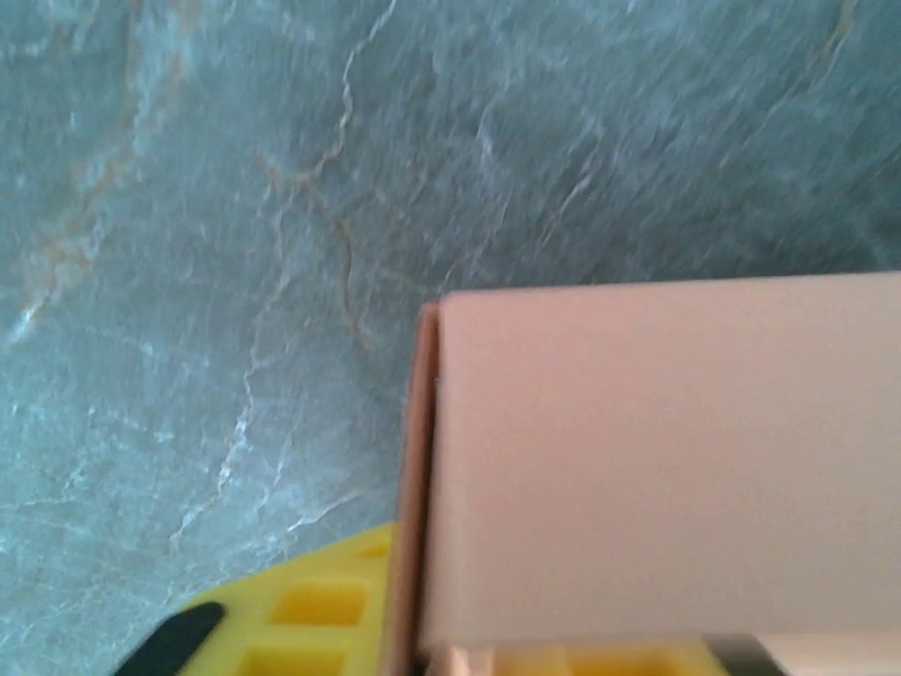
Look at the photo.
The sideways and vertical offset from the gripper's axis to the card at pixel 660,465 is 0.024 meters right and 0.031 meters up.
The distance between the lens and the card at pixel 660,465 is 0.063 meters.
